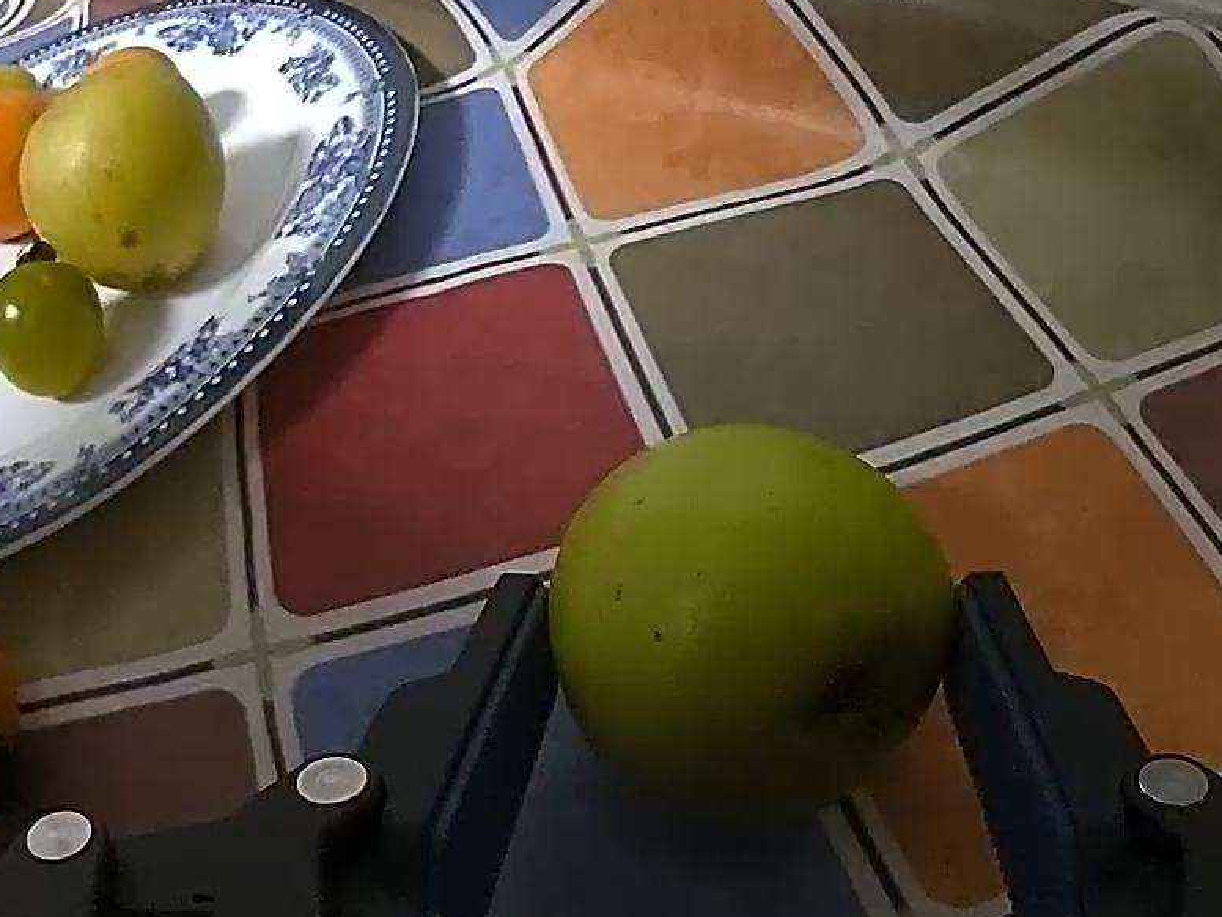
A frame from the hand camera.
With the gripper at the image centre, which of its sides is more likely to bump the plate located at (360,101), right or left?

Left.

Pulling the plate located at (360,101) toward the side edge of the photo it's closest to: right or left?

Left.

